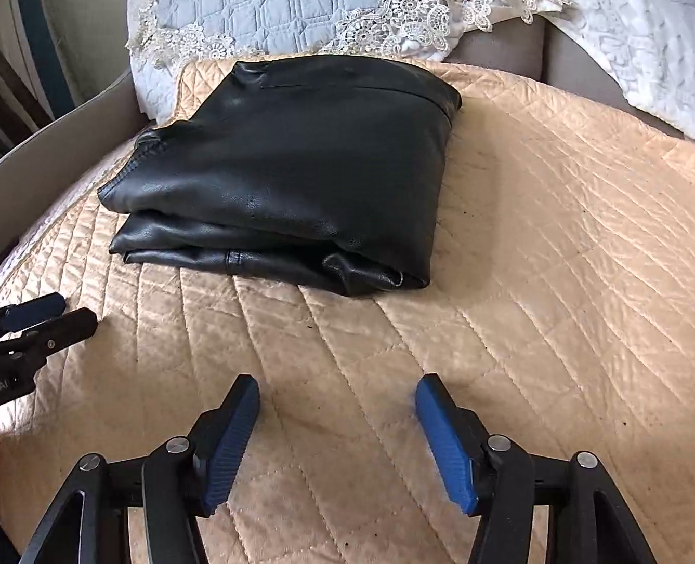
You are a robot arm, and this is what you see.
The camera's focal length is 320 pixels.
Out of the point at (x=164, y=447) and the black leather garment at (x=286, y=171), which is closer in? Tell me briefly. The point at (x=164, y=447) is in front.
Tell me the distance between the camera and the point at (x=427, y=192). In inches, please. Tell me briefly. 6.1 inches from the camera.
The point at (x=184, y=420) vs the point at (x=191, y=299), which is nearer the lens? Tell me briefly. The point at (x=184, y=420) is nearer the lens.
Work out how far the point at (x=282, y=216) is from the camera's viewpoint. In inches, please. Tell me briefly. I'd say 5.4 inches.
What's the range from the camera to the point at (x=104, y=430)? In inches, please. Tell me briefly. Approximately 4.3 inches.
Where along the depth axis is the point at (x=285, y=389), counting from the camera? In inches, please. Tell me briefly. That's 5.0 inches.
